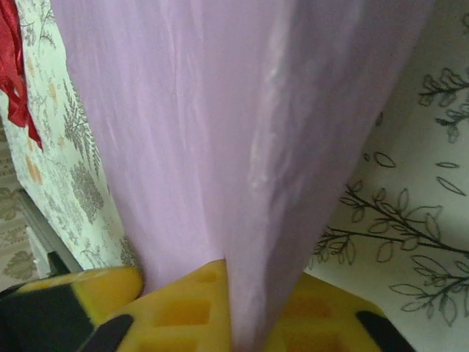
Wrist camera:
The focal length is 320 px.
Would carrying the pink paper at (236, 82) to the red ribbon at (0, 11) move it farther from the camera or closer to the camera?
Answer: farther
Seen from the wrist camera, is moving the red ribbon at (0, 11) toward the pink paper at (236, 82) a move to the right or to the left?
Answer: right
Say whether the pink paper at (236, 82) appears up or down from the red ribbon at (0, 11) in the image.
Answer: down
